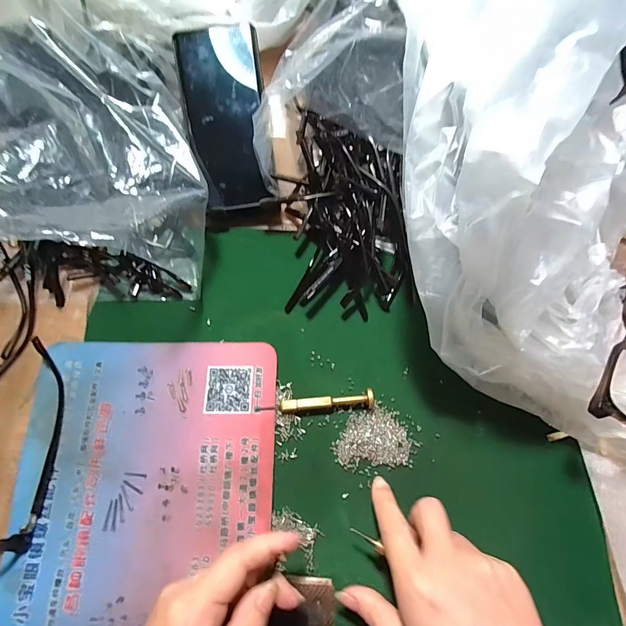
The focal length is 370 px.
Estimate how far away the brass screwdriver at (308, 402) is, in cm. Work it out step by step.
Edges: (256, 412), (374, 397)
True size parallel to the image plane ≈ 9.7 cm
Size in pixels = √((374 − 256)² + (412 − 397)²) = 119 px
Distance from the camera = focal length × true size ÷ size in pixels = 370 × 9.7 ÷ 119 = 30.2 cm
